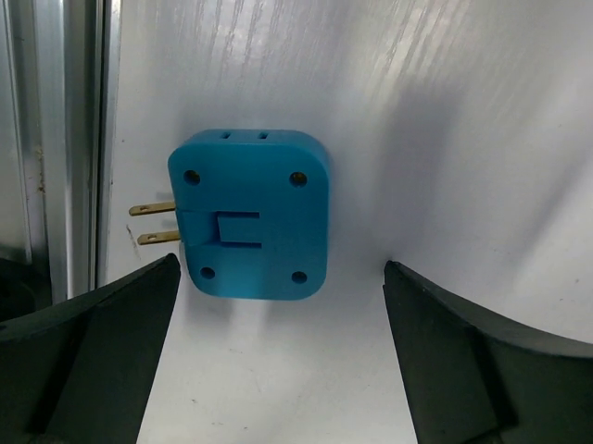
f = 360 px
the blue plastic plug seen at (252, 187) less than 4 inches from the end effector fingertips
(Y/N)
Y
